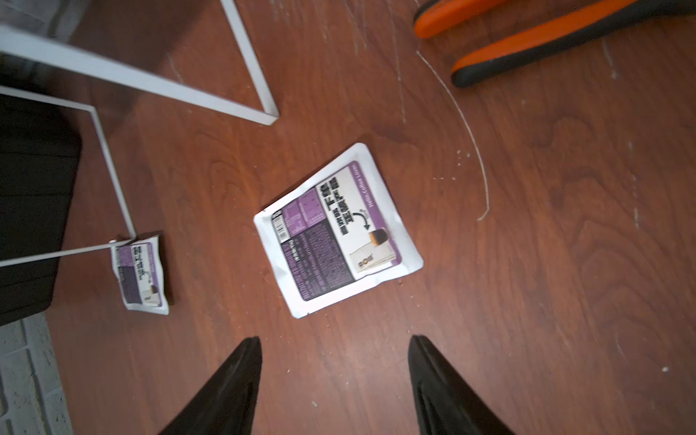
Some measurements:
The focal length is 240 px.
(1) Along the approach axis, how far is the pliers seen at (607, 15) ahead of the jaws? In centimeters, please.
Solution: 7.9 centimeters
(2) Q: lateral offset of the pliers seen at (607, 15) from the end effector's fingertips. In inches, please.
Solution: right by 5.0 inches
